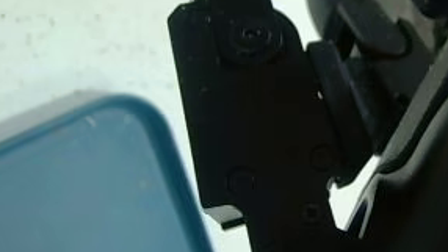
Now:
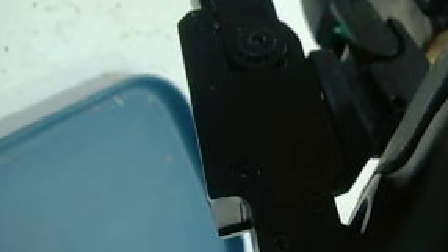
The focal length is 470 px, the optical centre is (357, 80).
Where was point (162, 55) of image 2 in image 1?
[143, 72]
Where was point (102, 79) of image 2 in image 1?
[74, 97]
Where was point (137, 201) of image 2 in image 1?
[104, 230]
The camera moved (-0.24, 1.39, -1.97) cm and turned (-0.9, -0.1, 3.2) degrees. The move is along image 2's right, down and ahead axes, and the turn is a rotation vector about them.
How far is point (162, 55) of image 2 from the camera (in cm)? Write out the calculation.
In image 1: (143, 72)
Lens distortion: small
With the camera's turn undone = (143, 72) rotated by (0.9, 0.1, -3.2) degrees = (144, 77)
Shift in y = 77 - 55 = 22 px
Pixels from centre = 77 - 80 = -3 px
Depth = (focal length * move down - pixels from centre * move ahead) / shift = (470 * 1.39 - (-3) * (-1.97)) / 22 = (653.3 - 5.91) / 22 = 647.39 / 22 = 29.4 cm
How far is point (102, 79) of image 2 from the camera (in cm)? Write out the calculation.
In image 1: (74, 97)
Lens distortion: small
With the camera's turn undone = (74, 97) rotated by (0.9, 0.1, -3.2) degrees = (76, 105)
Shift in x = 76 - 102 = -26 px
Pixels from centre = 76 - 357 = -281 px
Depth = (focal length * move right - pixels from centre * move ahead) / shift = (470 * (-0.24) - (-281) * (-1.97)) / (-26) = (-112.8 - 553.57) / (-26) = -666.37 / (-26) = 25.6 cm
